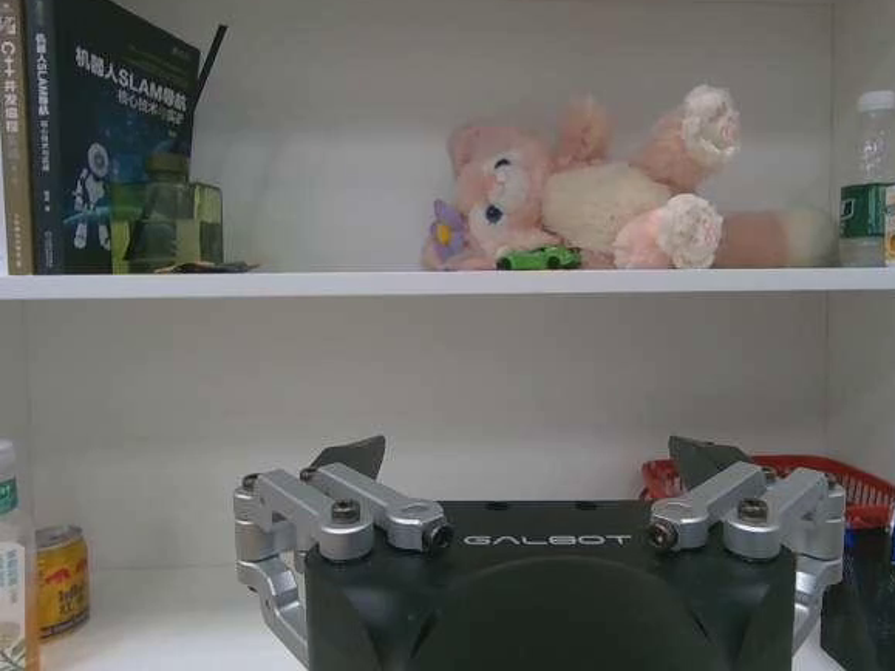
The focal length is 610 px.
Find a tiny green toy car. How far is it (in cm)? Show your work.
Pixel: (540, 257)
Opposite edges: (501, 257), (580, 257)
Apparent size = 580 - 501 = 79 px
Real size ≈ 7.4 cm
Depth = focal length · real size / apparent size = 610 · 7.4 / 79 = 57.1 cm
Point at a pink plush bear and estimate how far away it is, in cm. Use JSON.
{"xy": [595, 200], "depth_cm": 60.5}
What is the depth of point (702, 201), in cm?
52.2
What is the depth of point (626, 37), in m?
0.718
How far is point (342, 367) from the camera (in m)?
0.720
